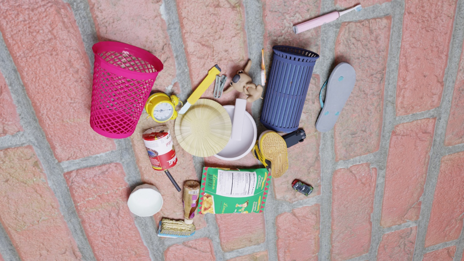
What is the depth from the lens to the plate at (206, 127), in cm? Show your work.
Edges: (202, 98), (202, 157)
Real span across the view ≈ 18.3 cm
Span in pixels = 157 − 98 = 59 px
Focal length ≈ 330 px
Depth = focal length × real span ÷ span in pixels = 330 × 18.3 ÷ 59 = 102.4 cm
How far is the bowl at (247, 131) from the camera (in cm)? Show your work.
Edges: (234, 105), (223, 160)
Real span across the view ≈ 18.1 cm
Span in pixels = √((234 − 223)² + (160 − 105)²) = 56 px
Depth = focal length × real span ÷ span in pixels = 330 × 18.1 ÷ 56 = 106.7 cm
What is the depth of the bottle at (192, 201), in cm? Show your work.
Edges: (192, 179), (187, 224)
Real span across the view ≈ 16.0 cm
Span in pixels = √((192 − 187)² + (224 − 179)²) = 45 px
Depth = focal length × real span ÷ span in pixels = 330 × 16.0 ÷ 45 = 117.3 cm
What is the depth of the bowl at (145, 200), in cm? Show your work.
Edges: (127, 201), (163, 201)
Real span across the view ≈ 12.3 cm
Span in pixels = 163 − 127 = 36 px
Depth = focal length × real span ÷ span in pixels = 330 × 12.3 ÷ 36 = 112.8 cm
